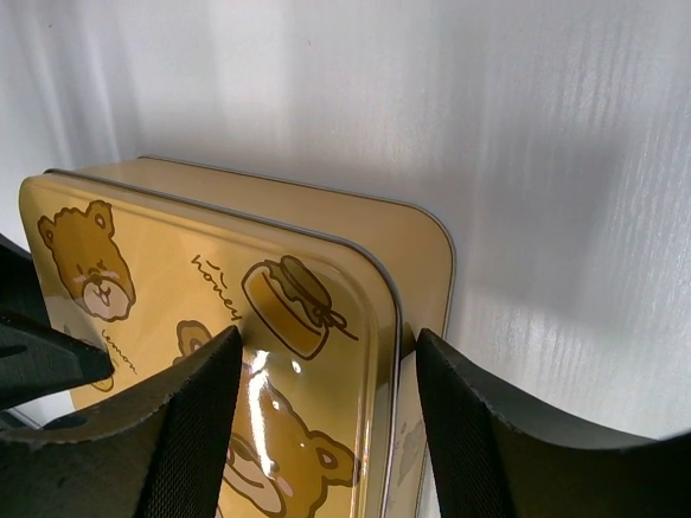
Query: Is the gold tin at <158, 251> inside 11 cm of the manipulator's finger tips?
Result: Yes
